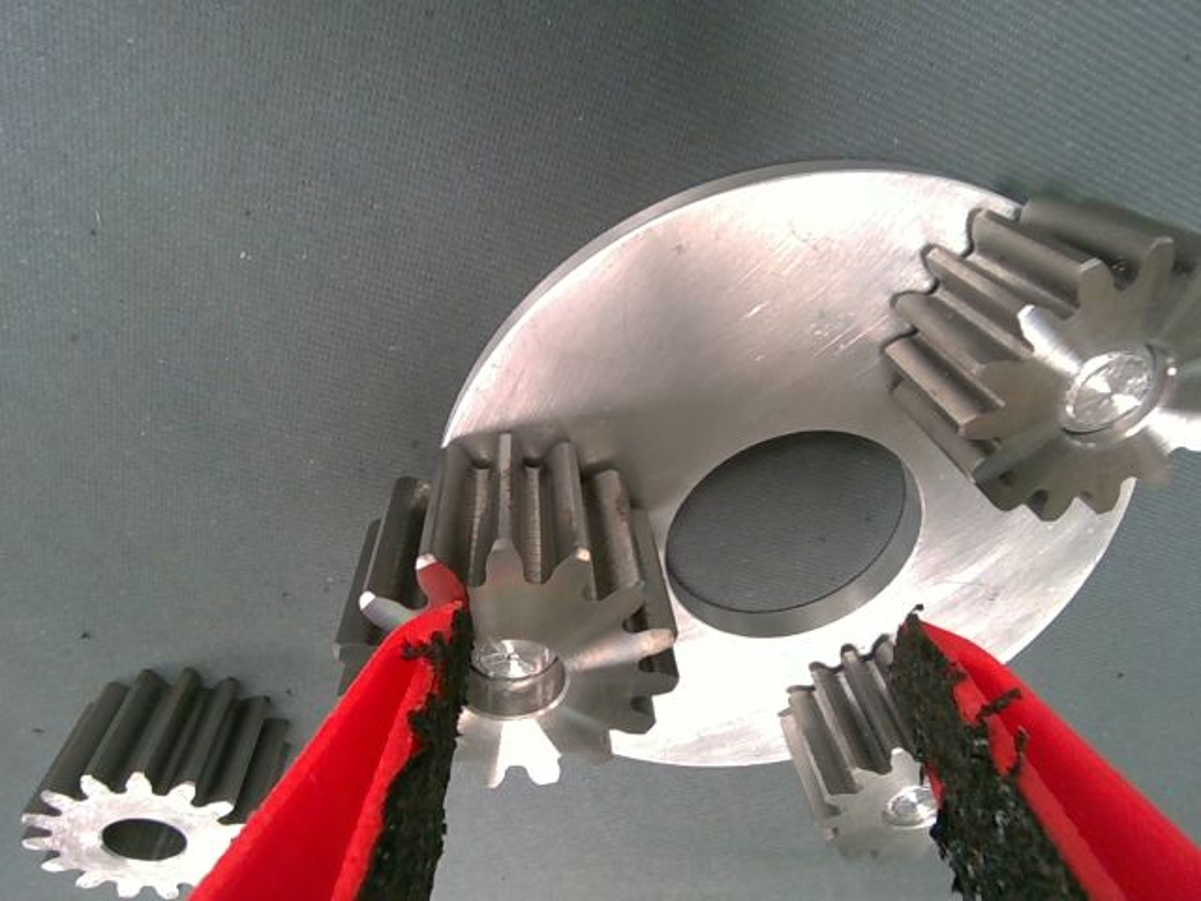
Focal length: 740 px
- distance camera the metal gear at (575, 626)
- 0.099 meters.
